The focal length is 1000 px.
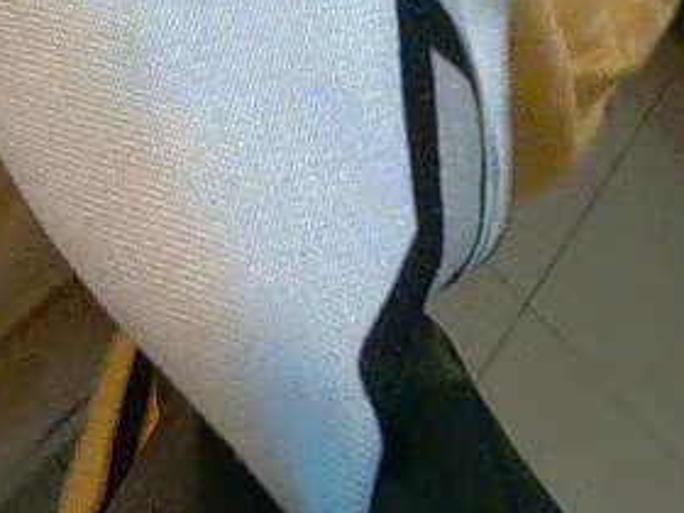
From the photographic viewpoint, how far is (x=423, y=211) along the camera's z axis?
6.7 cm

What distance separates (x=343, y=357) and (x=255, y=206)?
10mm

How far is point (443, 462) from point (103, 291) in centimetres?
2.5

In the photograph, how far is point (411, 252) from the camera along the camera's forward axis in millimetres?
65

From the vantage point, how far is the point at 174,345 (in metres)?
0.061

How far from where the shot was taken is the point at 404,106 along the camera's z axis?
6.8 centimetres

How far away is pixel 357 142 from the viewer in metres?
0.064

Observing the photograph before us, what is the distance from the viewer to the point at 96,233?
0.063 meters

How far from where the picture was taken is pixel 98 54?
0.062 meters

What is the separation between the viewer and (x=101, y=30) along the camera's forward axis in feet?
0.206

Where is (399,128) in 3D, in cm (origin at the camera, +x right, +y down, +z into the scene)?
(0.4, -0.8, 6.7)

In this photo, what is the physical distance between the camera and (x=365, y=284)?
62mm

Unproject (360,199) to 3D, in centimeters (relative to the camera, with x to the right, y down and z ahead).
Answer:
(0.1, -0.4, 6.3)

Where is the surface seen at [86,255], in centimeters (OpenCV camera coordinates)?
(-1.7, 0.0, 6.5)

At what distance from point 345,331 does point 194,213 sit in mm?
11
